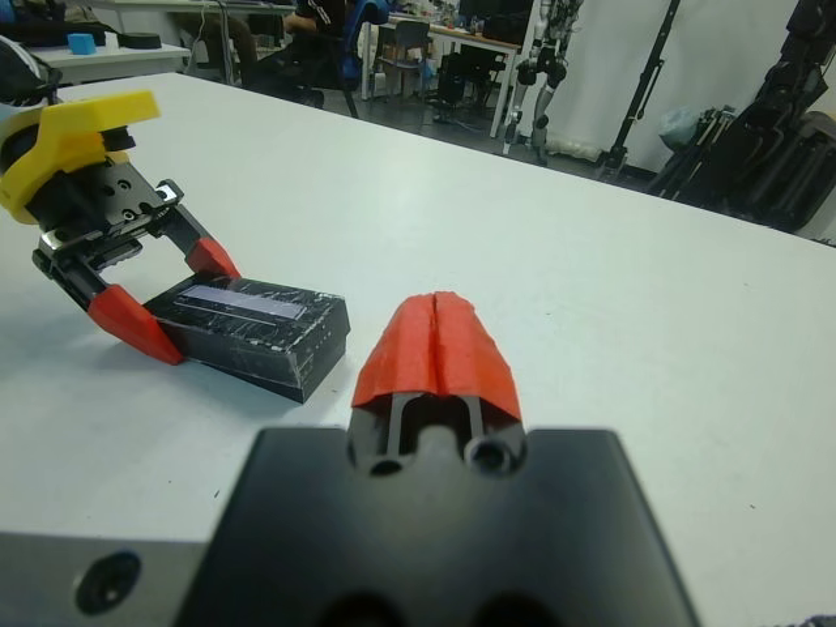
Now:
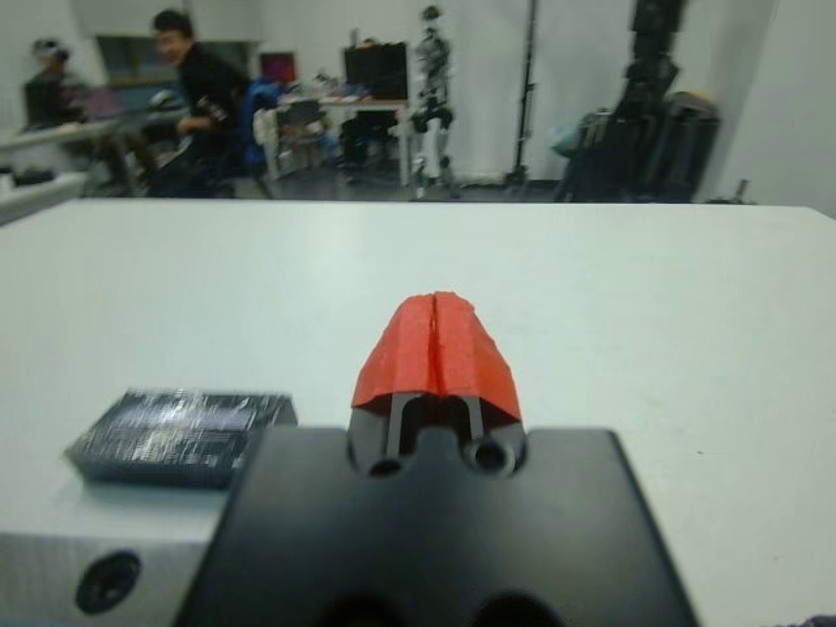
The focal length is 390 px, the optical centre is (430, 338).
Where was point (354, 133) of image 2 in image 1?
[454, 69]
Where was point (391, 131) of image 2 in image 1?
[494, 75]
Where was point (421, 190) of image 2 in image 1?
[507, 146]
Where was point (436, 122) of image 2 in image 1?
[544, 77]
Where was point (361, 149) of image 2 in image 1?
[457, 87]
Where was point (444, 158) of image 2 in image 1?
[543, 118]
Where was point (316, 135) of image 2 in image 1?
[416, 61]
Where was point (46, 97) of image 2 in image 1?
out of view
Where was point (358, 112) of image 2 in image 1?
[464, 47]
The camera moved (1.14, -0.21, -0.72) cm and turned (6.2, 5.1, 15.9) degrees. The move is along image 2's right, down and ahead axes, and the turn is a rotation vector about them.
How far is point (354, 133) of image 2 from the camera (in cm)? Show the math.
In image 1: (454, 69)
Lens distortion: small
With the camera's turn undone = (454, 69) rotated by (-6.2, -5.1, -15.9) degrees = (355, 133)
Disparity in x = 355 - 354 = 1 px, too small to triangulate
Depth ≈ 351.0 cm
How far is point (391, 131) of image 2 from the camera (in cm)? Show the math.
In image 1: (494, 75)
Lens distortion: small
With the camera's turn undone = (494, 75) rotated by (-6.2, -5.1, -15.9) degrees = (393, 130)
Disparity in x = 393 - 391 = 2 px, too small to triangulate
Depth ≈ 343.2 cm
